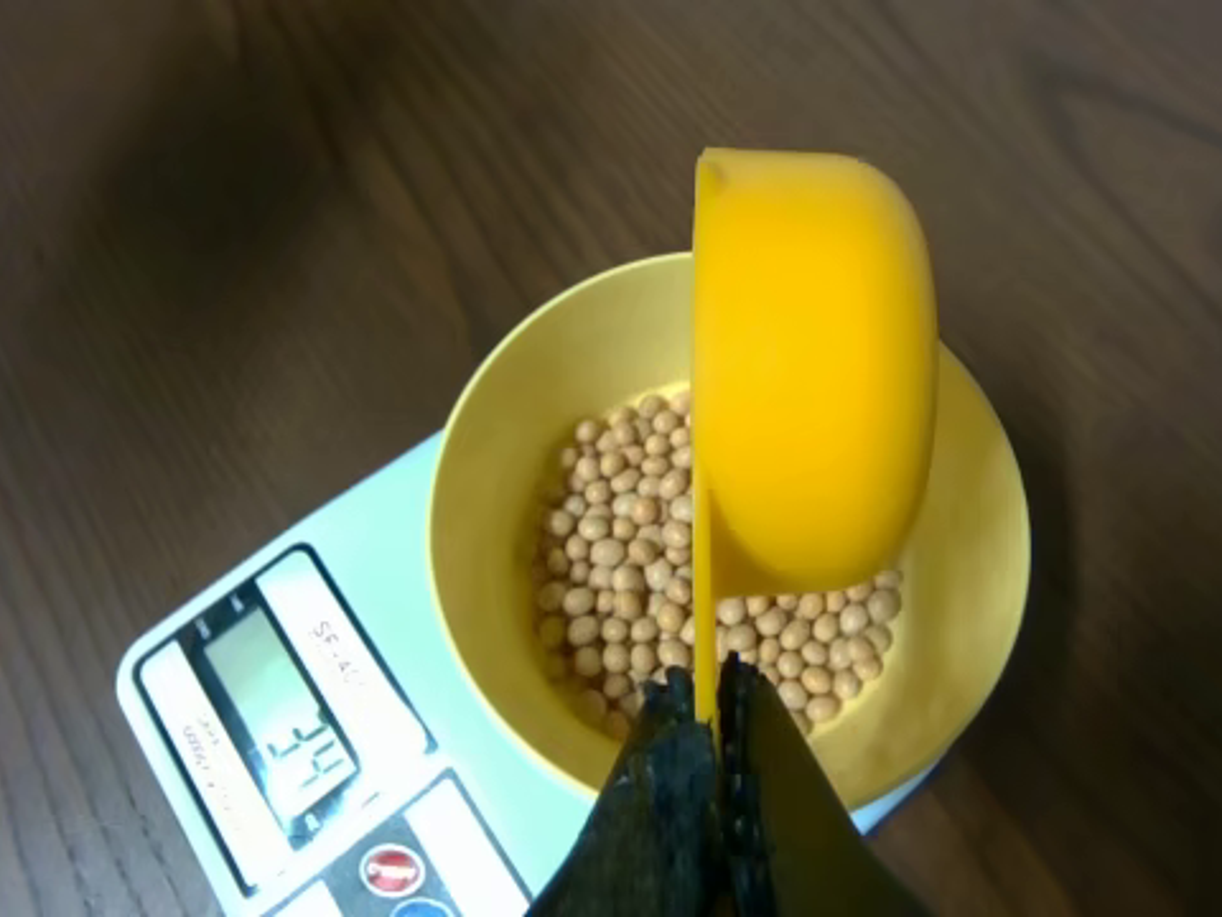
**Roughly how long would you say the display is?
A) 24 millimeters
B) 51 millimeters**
B)

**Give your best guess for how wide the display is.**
19 millimeters

